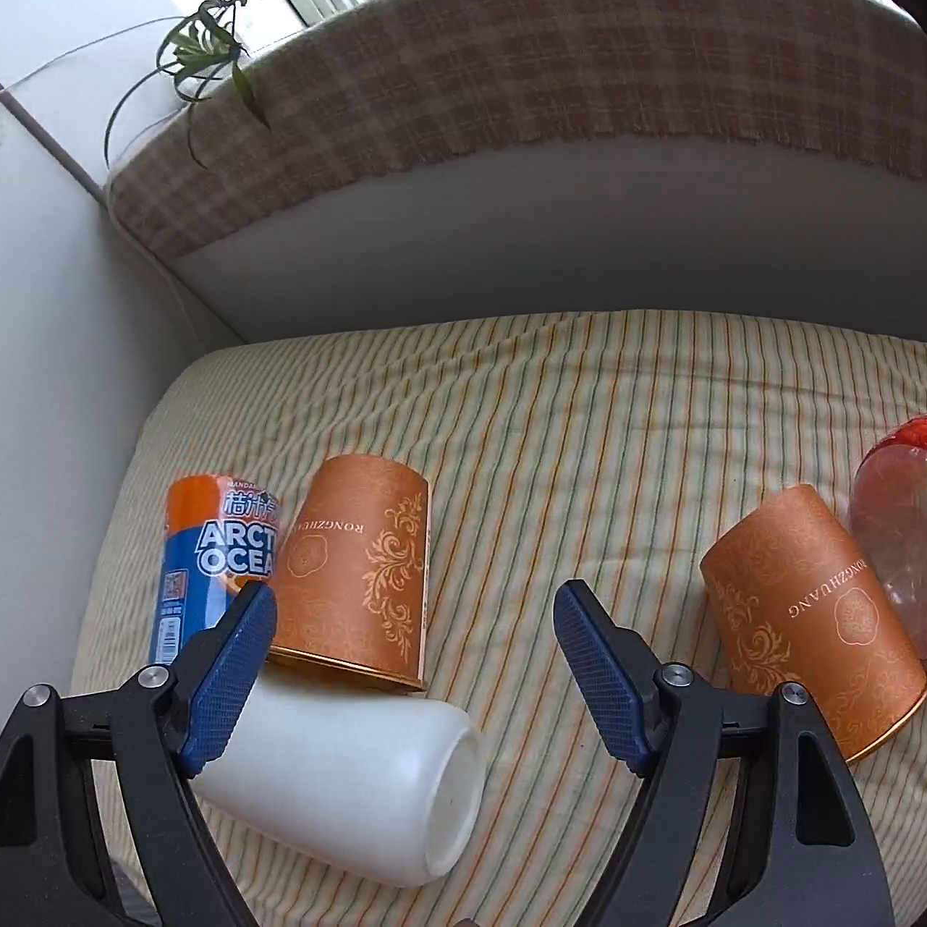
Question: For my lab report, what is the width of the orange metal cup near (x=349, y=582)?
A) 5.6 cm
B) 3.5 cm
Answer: A)

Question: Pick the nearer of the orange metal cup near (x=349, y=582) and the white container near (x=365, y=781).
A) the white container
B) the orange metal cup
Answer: A)

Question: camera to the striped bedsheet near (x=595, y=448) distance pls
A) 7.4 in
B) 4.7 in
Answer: A)

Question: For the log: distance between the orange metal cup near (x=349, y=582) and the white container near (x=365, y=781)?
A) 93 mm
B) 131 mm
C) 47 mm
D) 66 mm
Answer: D)

